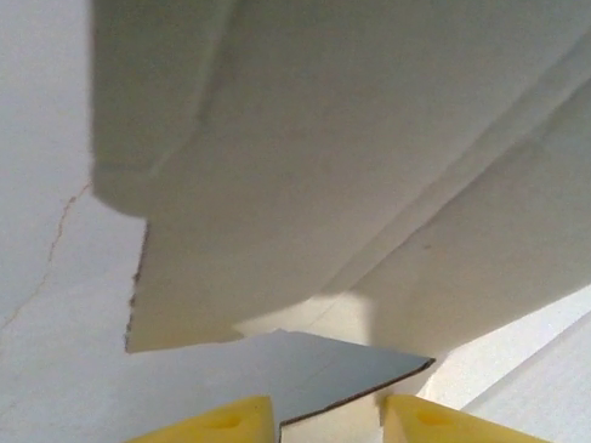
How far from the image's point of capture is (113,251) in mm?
195

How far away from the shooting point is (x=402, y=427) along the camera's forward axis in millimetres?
74

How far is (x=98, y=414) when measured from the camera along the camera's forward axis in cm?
17.6

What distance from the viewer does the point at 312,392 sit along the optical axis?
0.647 ft

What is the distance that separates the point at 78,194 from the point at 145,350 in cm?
6.9

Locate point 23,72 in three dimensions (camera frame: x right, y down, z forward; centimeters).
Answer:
(-11.4, -6.3, 20.8)

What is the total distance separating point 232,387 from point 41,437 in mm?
69

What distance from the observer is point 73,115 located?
0.207 m

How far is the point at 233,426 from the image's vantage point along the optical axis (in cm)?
7.8

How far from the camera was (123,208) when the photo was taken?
20.1cm

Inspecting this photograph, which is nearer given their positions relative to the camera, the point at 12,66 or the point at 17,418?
the point at 17,418

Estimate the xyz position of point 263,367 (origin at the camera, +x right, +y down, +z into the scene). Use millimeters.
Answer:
(-13, 60, 196)

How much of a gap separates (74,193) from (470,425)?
177 mm

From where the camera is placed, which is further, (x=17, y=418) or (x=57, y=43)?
(x=57, y=43)

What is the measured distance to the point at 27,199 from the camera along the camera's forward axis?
0.632ft

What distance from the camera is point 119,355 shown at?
184 millimetres

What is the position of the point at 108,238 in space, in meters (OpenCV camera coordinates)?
(-0.075, 0.007, 0.196)

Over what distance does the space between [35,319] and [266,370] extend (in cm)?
9.0

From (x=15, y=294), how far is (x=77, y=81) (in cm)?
9.3

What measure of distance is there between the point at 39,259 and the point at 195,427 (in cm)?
13.9
